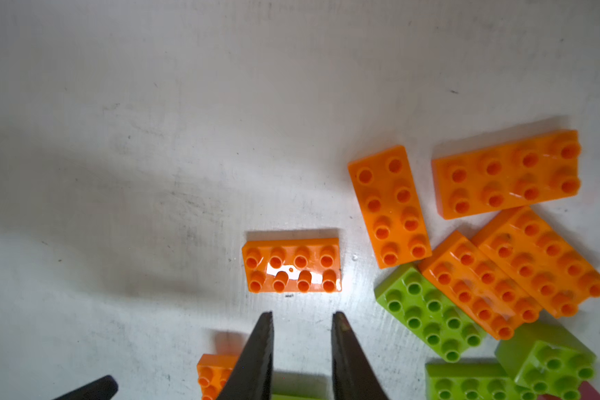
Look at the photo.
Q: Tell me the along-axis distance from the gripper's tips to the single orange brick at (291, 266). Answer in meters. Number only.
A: 0.054
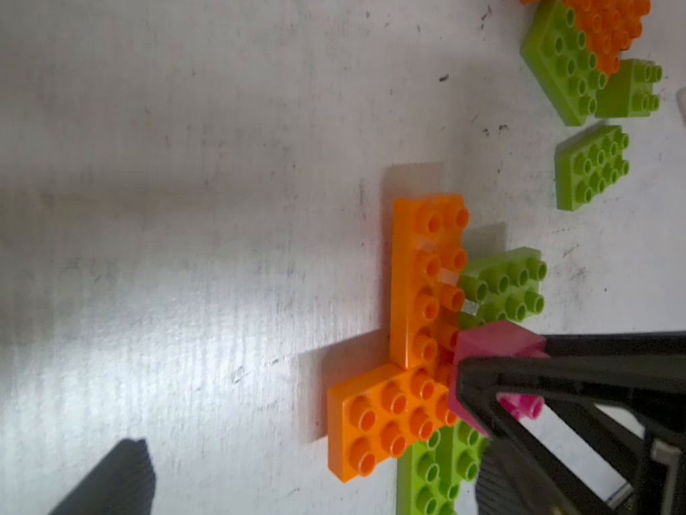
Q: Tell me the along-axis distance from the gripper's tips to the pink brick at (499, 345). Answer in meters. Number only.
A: 0.071
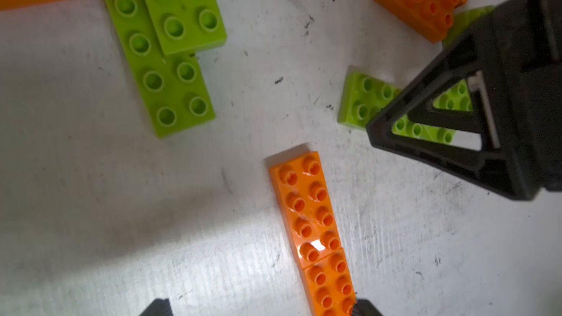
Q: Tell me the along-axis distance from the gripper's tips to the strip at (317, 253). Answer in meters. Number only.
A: 0.057
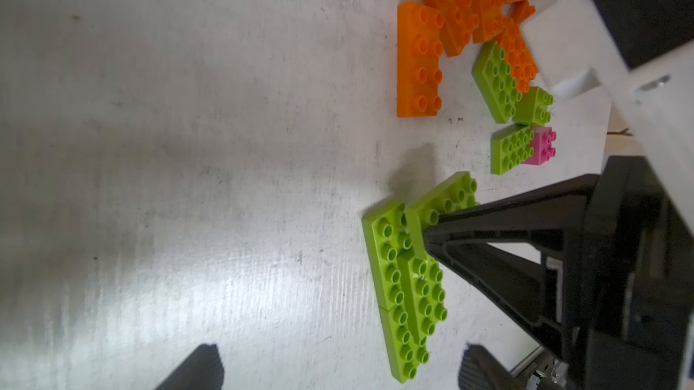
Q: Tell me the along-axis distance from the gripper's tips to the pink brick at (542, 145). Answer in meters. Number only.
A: 0.236
